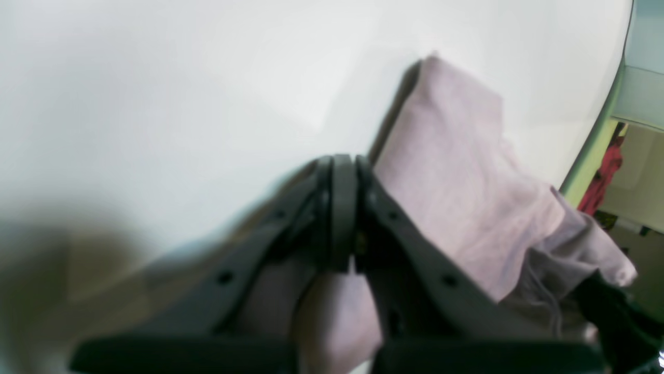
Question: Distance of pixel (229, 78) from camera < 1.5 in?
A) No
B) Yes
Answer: A

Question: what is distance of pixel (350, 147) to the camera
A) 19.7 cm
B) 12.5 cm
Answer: B

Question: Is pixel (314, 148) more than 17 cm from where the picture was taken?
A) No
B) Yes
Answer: A

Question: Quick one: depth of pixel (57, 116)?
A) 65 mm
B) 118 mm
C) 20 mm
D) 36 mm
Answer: A

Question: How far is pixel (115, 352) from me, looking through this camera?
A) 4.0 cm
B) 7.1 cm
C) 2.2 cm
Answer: A

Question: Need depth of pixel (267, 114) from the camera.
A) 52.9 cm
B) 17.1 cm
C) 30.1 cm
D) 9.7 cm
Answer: D

